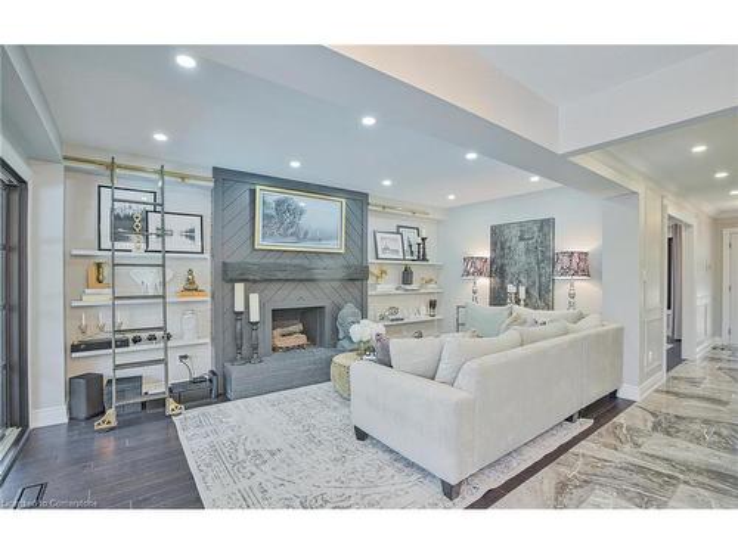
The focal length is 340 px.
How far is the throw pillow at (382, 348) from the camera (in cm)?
246.1
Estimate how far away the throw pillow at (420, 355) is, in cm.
227.7
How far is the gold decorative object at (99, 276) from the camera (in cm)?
332.1
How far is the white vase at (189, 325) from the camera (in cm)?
375.4
